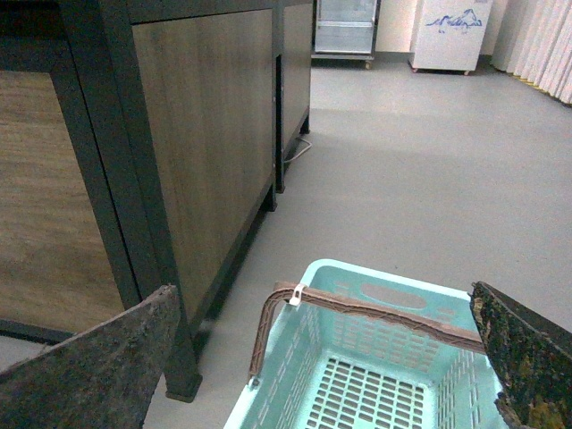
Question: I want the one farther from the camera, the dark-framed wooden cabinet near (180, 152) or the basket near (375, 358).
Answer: The basket

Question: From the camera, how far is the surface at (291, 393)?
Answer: 53 cm

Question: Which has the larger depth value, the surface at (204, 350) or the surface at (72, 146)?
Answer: The surface at (204, 350)

